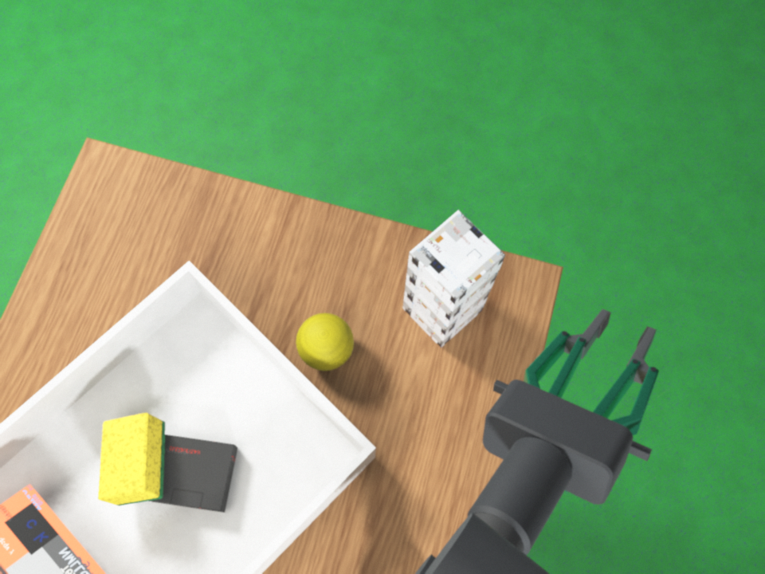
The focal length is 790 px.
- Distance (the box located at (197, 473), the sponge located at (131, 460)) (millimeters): 74
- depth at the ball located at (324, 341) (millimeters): 885
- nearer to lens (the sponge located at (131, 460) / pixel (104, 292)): sponge located at (131, 460)
